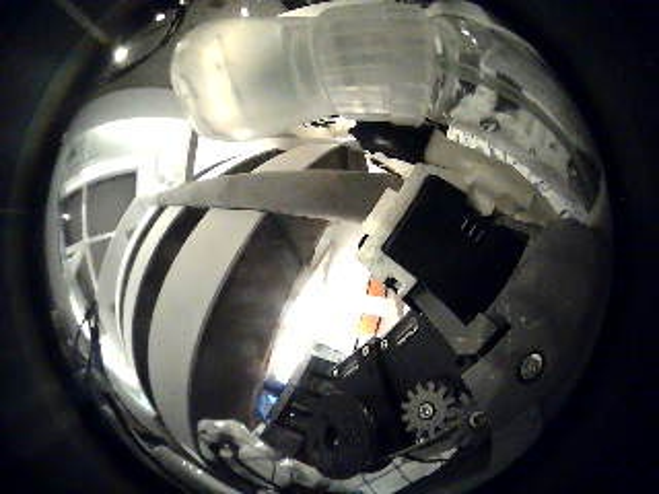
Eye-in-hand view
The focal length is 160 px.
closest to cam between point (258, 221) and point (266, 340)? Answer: Point (258, 221) sits closer.
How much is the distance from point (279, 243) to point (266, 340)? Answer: Roughly 185 cm.
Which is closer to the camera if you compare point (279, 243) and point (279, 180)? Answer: point (279, 180)
